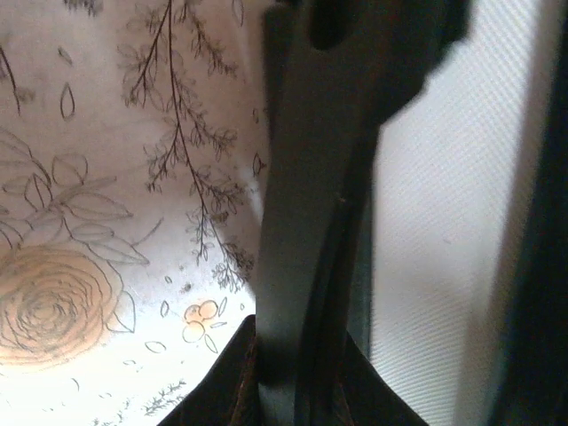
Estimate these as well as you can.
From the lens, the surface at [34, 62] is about eight centimetres away.
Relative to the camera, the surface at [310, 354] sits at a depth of seven centimetres.
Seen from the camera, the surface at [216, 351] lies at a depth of fourteen centimetres.
